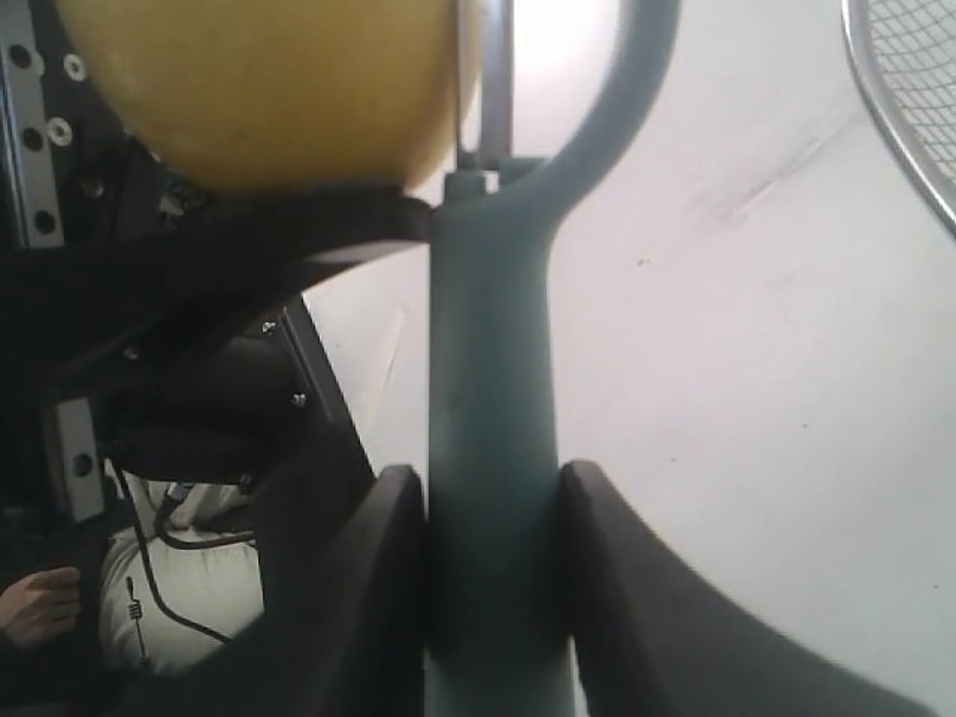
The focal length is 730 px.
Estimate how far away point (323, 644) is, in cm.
6.8
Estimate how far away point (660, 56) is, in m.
0.108
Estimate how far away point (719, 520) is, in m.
0.257
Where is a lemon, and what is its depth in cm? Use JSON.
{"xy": [268, 84], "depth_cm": 8.8}
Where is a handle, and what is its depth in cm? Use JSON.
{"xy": [490, 448], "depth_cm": 9.9}
